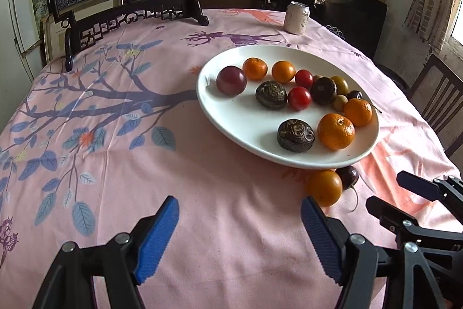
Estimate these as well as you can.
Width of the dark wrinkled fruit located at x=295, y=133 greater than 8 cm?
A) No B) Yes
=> A
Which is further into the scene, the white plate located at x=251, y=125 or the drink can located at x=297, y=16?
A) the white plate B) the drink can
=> B
